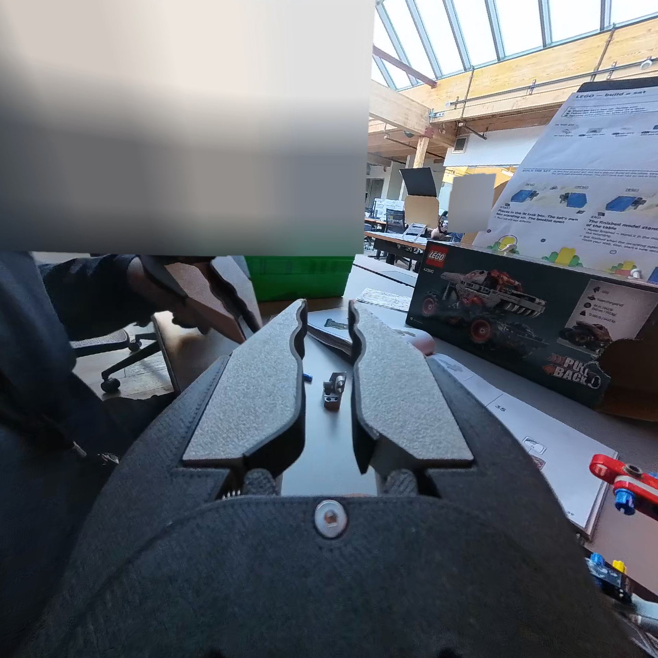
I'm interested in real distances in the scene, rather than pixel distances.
Could you work out the distance between the spot at <643, 65> and the spot at <582, 654>? A rough figure will do. Reply in plain English.
Answer: Just about 749 centimetres.
What is the distance between the camera and the spot at <363, 284>? A rough figure will do. Reply in plain English.
Answer: Estimated at 69 centimetres.
What distance is the spot at <508, 414> from the camera at? A rough figure will do. Reply in plain English.
Answer: Approximately 28 centimetres.
What is the depth value of the spot at <643, 65>? A rough figure will do. Reply in plain English.
Answer: 419 centimetres, roughly.
What's the depth to the spot at <582, 654>? A rough figure will do. Reply in plain English.
Answer: It's 4 centimetres away.
Depth of the spot at <48, 349> from the viewer? A rough figure will do. Reply in plain English.
Answer: Close to 21 centimetres.
the spot at <611, 496> or the spot at <529, 86> nearer to camera
Reply in plain English.
Answer: The spot at <611, 496> is in front.
Estimate the real-world distance between the spot at <48, 349> and the spot at <611, 496>. A rough figure will do. Reply in plain English.
Answer: About 44 centimetres apart.
